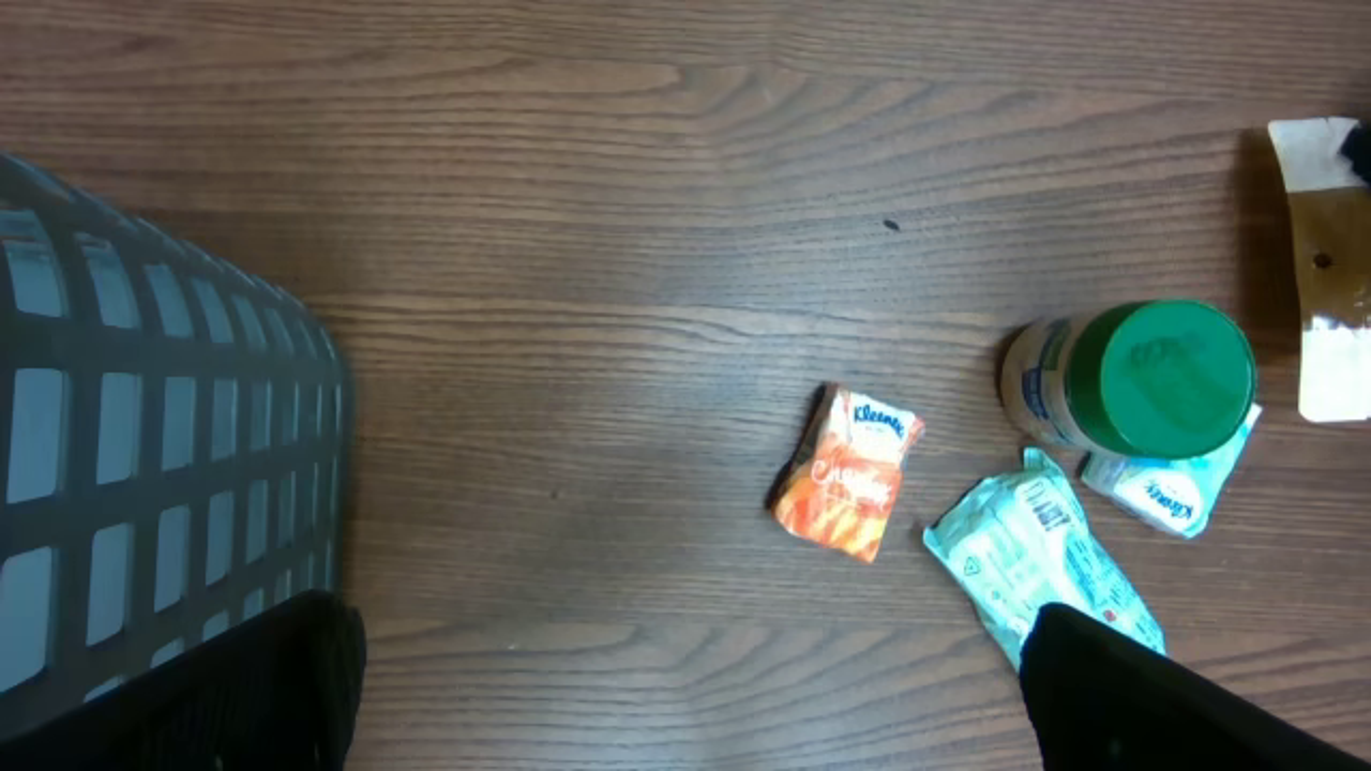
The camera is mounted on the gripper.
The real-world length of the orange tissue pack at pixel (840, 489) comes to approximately 7.2 cm.
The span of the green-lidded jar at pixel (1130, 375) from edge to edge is 6.1 cm.
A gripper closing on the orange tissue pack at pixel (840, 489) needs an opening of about 4.9 cm.
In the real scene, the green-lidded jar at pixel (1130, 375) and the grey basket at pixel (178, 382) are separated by 33.0 cm, point to point.
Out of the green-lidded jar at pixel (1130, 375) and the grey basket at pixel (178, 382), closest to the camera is the grey basket.
